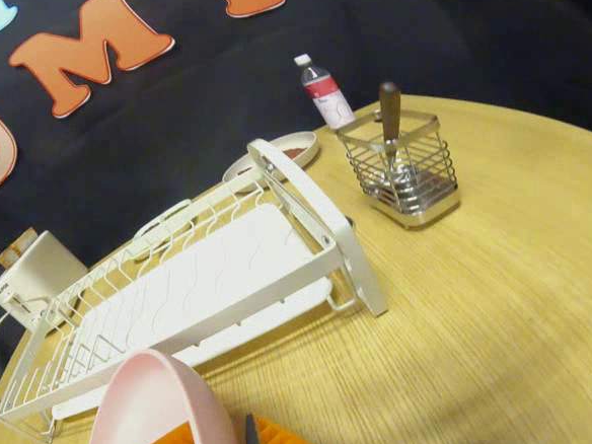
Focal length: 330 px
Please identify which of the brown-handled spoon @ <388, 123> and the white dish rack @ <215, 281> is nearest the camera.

the brown-handled spoon

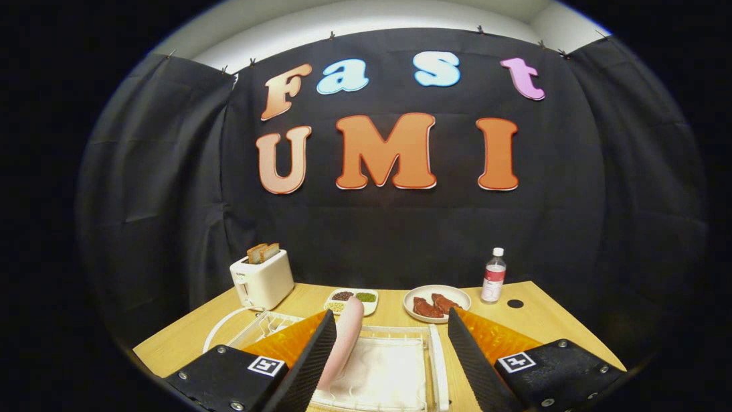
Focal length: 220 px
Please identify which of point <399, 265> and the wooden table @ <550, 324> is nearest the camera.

the wooden table @ <550, 324>

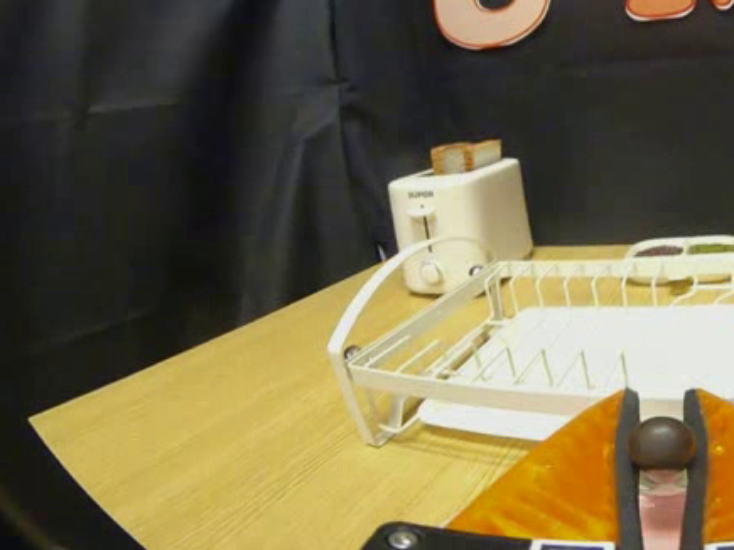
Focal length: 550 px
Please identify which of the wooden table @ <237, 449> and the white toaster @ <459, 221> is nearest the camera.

the wooden table

